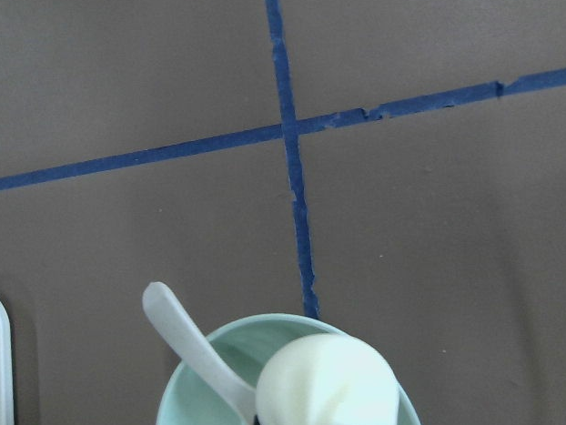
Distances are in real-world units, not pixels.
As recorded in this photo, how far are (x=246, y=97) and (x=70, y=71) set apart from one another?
0.148 meters

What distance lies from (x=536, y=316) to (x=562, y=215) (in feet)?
0.190

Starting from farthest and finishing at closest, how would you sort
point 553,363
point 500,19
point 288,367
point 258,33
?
point 258,33 → point 500,19 → point 553,363 → point 288,367

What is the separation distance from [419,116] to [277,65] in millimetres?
99

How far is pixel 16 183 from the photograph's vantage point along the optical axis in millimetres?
330

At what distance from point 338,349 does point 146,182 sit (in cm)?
20.2

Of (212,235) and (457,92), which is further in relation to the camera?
(212,235)

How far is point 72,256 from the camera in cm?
31.2

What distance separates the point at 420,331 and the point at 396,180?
91 mm

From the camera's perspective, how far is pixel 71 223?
1.031ft

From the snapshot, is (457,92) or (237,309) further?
(237,309)

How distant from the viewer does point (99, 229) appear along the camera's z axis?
30.7 centimetres

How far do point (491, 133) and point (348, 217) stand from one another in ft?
0.319

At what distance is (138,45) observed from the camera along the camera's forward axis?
1.022ft

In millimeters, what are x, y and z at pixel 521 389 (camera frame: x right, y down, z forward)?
(132, 98, 231)

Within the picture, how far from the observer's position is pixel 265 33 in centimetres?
28.6

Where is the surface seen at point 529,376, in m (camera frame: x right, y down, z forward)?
(0.136, 0.090, 0.230)

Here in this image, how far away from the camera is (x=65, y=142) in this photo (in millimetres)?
321

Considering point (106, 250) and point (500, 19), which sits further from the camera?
point (106, 250)

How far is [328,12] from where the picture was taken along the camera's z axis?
0.906 feet

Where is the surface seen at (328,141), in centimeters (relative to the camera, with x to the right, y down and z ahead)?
(2.9, -4.6, 26.9)

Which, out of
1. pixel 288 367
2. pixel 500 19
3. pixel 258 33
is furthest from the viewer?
pixel 258 33

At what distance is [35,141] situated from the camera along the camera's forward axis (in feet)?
1.078
